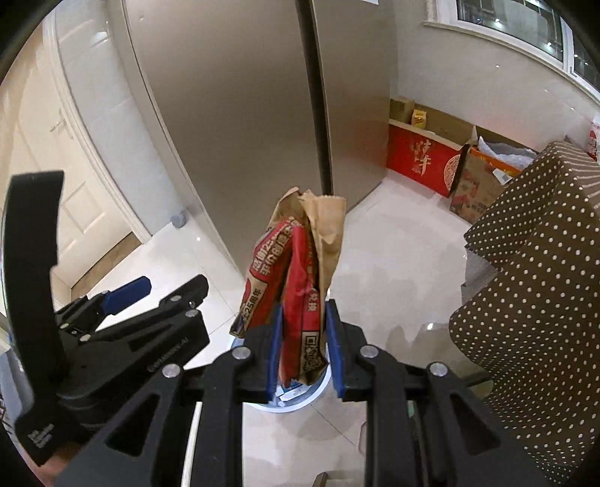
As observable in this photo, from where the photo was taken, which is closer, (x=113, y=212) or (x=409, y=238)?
(x=409, y=238)

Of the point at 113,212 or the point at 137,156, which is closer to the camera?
the point at 137,156

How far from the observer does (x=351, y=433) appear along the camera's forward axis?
505mm

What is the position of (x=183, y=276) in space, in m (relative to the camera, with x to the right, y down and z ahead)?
(-0.537, 0.115, 0.945)

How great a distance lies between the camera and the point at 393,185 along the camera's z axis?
1153 millimetres

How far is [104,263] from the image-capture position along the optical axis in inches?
43.48

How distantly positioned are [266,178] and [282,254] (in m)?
0.553

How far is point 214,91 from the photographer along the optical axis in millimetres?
389

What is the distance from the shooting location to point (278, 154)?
614 millimetres

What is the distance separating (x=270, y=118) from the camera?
1.727 feet

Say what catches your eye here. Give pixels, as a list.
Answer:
- brown dotted cloth (533, 285)

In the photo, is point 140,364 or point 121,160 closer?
point 140,364

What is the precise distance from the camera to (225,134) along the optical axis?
0.475 metres

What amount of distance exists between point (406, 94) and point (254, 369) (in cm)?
146.3

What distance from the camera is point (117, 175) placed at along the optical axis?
0.831 metres

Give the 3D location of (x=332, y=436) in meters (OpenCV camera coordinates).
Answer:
(0.088, 0.541, 0.508)

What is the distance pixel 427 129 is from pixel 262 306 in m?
1.387

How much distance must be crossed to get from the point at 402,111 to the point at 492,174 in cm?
54.2
